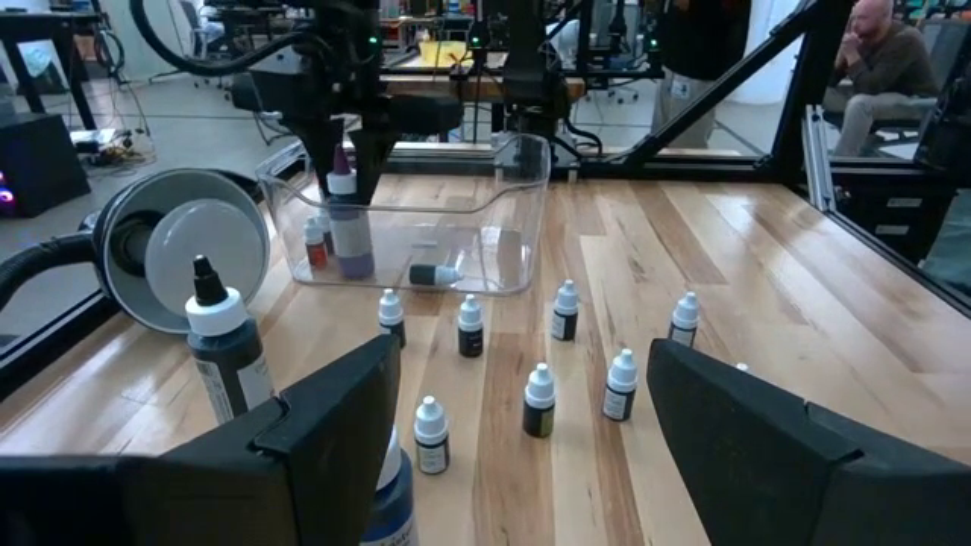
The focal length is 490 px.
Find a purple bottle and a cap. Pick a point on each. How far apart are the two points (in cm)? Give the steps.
Purple bottle: at (349, 217), depth ~ 42.8 cm
Cap: at (430, 414), depth ~ 26.4 cm
Offset across the image ~ 15.5 cm
Depth offset = 42.8 - 26.4 = 16.4 cm
Total distance = sqrt(offset across the image**2 + depth offset**2) = sqrt(15.5**2 + 16.4**2) = 22.6 cm
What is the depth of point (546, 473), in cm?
27.2
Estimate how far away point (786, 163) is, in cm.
70.2
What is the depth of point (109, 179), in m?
3.382
